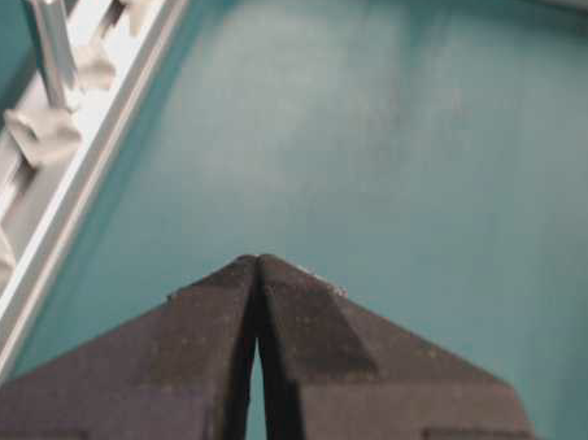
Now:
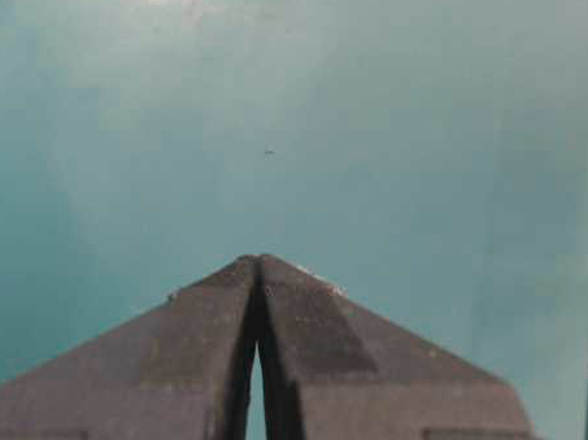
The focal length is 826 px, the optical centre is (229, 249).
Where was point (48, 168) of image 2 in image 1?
hidden
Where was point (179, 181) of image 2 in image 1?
hidden
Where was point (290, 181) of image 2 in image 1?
hidden
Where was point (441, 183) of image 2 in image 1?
[551, 364]
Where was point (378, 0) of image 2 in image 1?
[483, 182]
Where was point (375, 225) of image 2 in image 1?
hidden
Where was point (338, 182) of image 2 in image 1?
hidden
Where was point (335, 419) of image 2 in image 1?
on the gripper
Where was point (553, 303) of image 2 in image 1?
out of view
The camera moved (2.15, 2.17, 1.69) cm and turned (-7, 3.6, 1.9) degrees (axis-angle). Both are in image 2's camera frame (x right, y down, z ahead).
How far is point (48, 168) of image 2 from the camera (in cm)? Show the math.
Same point in image 1: hidden, so can't triangulate
Depth ≈ 25.2 cm
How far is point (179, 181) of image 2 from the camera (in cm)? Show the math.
Same point in image 1: hidden, so can't triangulate
Depth ≈ 25.4 cm
